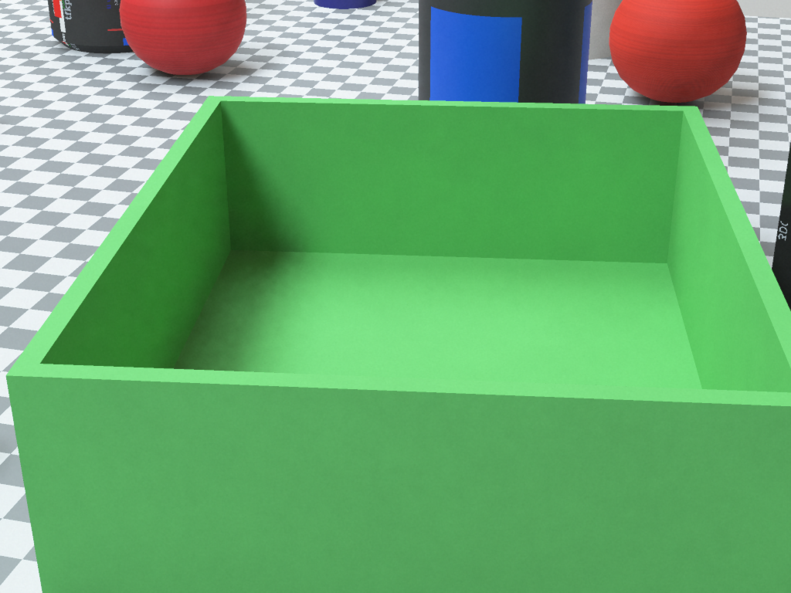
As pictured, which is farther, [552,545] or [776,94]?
[776,94]

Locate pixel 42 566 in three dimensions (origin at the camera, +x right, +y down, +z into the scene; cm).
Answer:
(-8.2, 6.3, 28.5)

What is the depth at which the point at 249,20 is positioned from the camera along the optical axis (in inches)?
31.25

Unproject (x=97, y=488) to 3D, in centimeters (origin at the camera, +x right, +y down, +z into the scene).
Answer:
(-6.7, 4.3, 27.4)

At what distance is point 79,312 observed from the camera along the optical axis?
11.52 inches

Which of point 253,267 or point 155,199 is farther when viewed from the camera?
point 253,267

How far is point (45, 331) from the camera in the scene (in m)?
0.280

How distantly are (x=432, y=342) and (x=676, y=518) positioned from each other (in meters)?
0.145

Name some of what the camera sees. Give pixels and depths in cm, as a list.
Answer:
- bin (417, 293): 42.9 cm

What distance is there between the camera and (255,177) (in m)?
0.449

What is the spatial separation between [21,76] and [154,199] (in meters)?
0.368

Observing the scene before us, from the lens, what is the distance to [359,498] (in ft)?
0.884

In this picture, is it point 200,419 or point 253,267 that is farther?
point 253,267

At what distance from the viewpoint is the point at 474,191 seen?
1.457 ft

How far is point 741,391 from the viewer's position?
0.839ft

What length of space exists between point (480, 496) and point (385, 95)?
0.410 m

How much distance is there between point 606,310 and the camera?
41.7cm

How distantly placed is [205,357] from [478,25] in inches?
6.45
